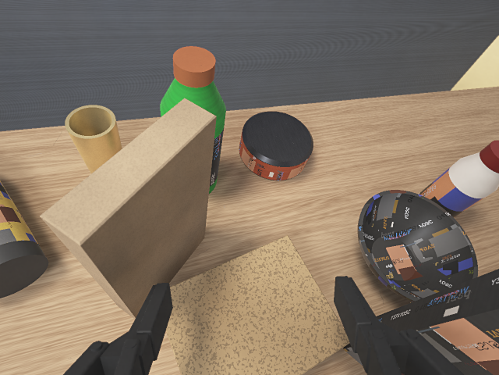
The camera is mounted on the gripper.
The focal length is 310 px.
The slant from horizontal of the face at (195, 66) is 0°.
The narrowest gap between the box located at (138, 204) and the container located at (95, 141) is 3.6 in.
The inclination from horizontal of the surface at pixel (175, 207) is 90°.
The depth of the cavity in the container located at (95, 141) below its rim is 2.5 in.
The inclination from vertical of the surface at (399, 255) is 90°.
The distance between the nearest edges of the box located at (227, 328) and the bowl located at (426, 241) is 2.0 in.
